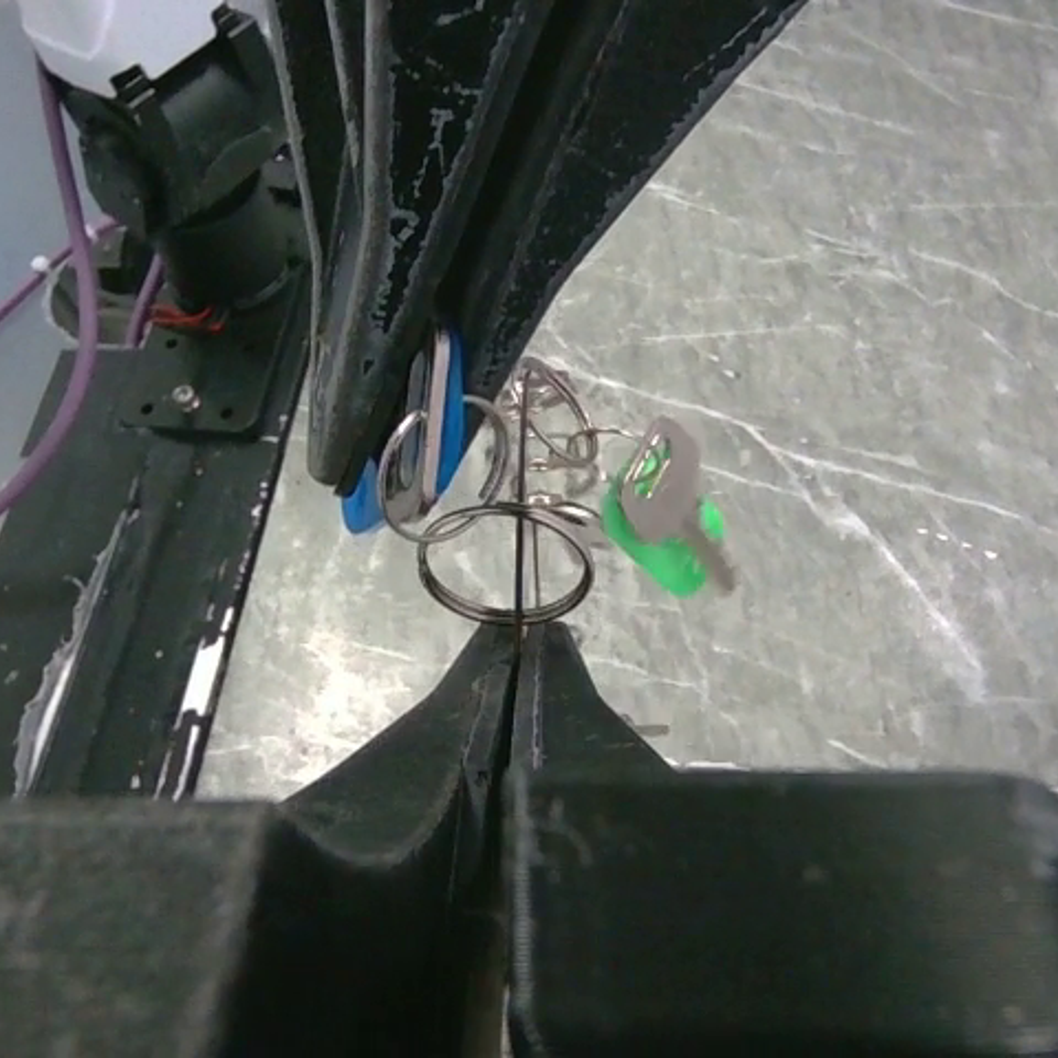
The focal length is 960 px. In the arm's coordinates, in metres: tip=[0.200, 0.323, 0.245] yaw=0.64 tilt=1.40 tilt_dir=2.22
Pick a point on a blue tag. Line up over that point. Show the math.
Blue tag: at (362, 512)
Going straight down, the gripper lands at: (527, 644)
Error right in the image ≈ -0.018 m
Error up in the image ≈ 0.004 m
Image right, in the arm's axes = (cos(yaw), sin(yaw)) = (cos(0.64), sin(0.64)) = (0.802, 0.597)
Image up, in the arm's axes = (-sin(yaw), cos(yaw)) = (-0.597, 0.802)
Move = error right · image right + error up · image up = -0.018 · (0.802, 0.597) + 0.004 · (-0.597, 0.802) = (-0.017, -0.008) m
New position = tip + move = (0.200, 0.323) + (-0.017, -0.008) = (0.183, 0.315) m
Distance to move = √((-0.017)² + (-0.008)²) = 0.019 m
Lined up before moving (within 0.02 m)? 0.019 < 0.02, so yes
